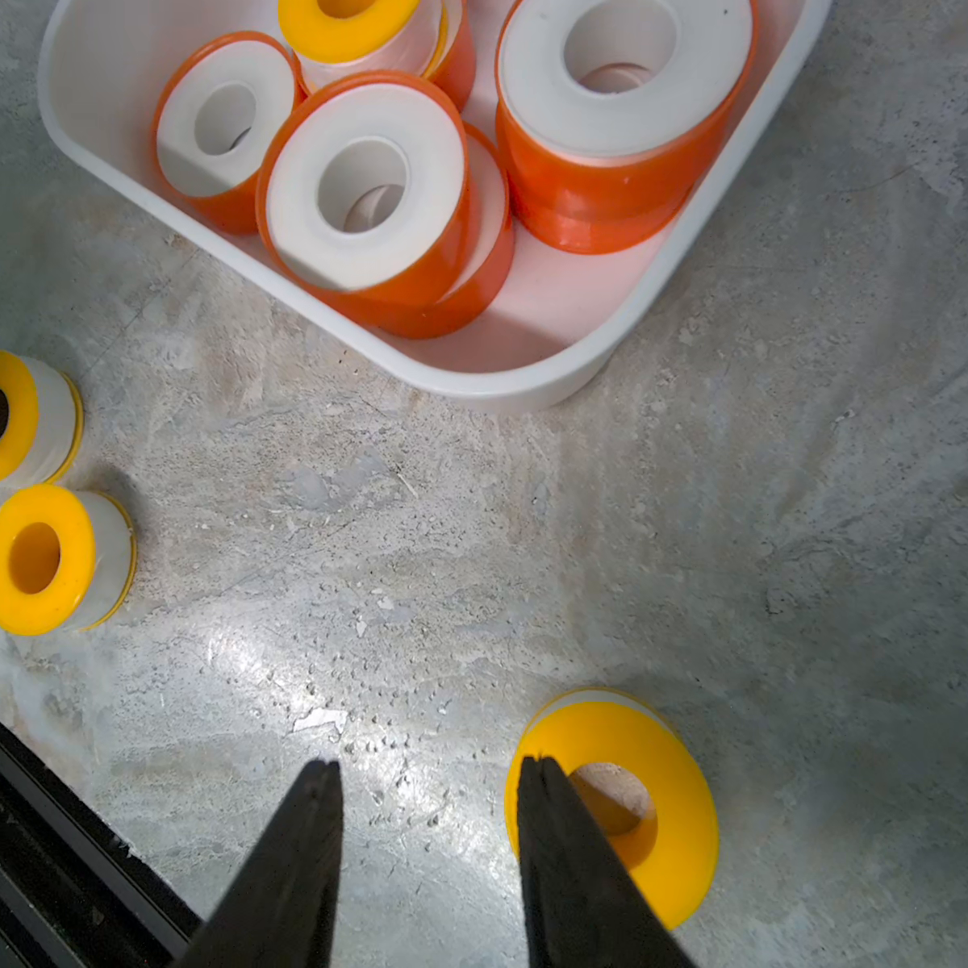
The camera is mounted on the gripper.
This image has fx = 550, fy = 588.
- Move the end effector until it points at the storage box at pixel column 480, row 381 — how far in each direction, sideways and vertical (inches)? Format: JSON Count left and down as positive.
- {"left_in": -0.6, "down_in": -1.8}
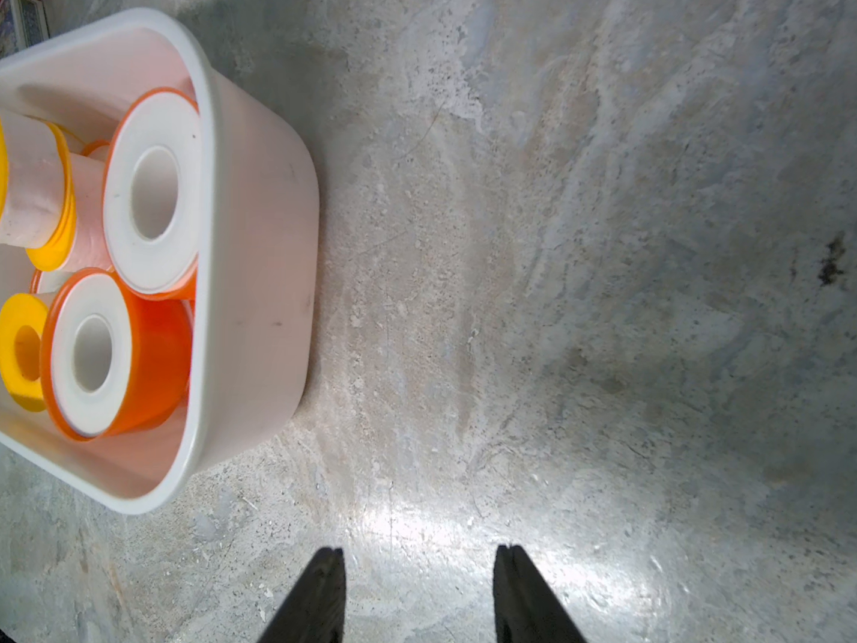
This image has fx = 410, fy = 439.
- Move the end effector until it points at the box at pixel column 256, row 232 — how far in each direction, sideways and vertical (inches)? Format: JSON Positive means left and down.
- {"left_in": 2.0, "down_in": -2.2}
